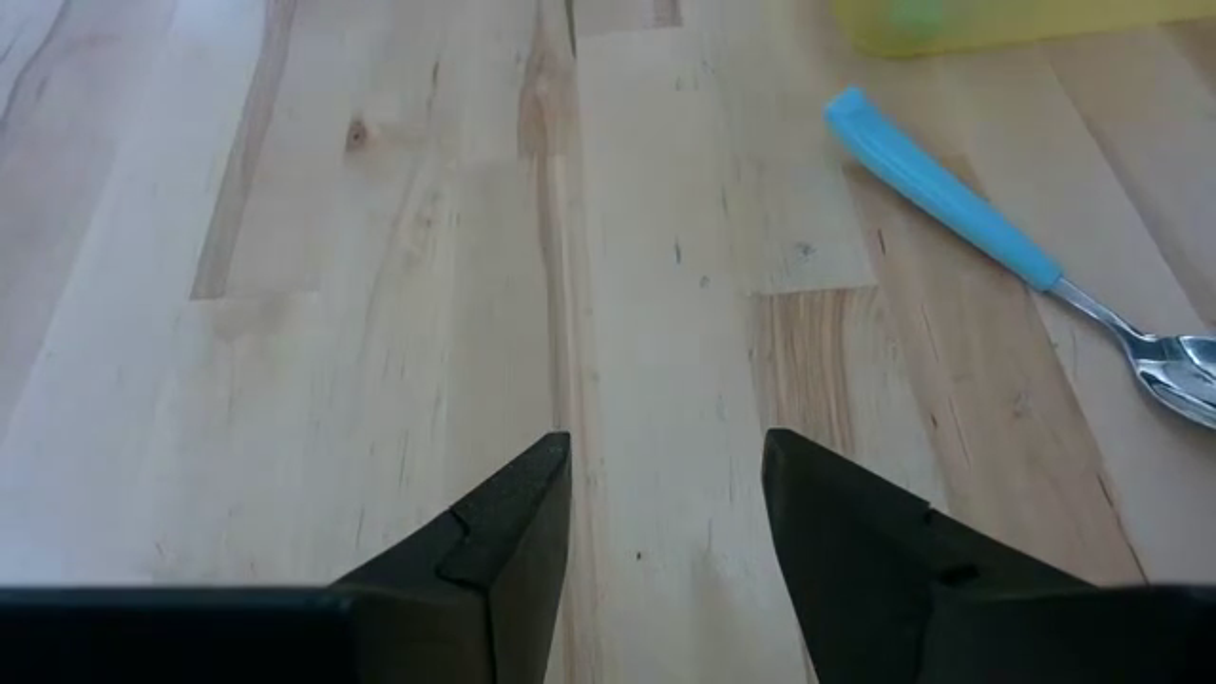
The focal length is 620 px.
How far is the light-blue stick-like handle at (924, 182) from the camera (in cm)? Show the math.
Real span ≈ 8.7 cm
Edge pixels: (833, 102), (1047, 290)
Span in pixels = sqrt((1047 - 833)^2 + (290 - 102)^2) = 285 px
Depth = focal length * real span / span in pixels = 620 * 8.7 / 285 = 18.9 cm
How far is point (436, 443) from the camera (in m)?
0.171
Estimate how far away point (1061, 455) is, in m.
0.161
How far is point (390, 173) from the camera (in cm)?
21.8
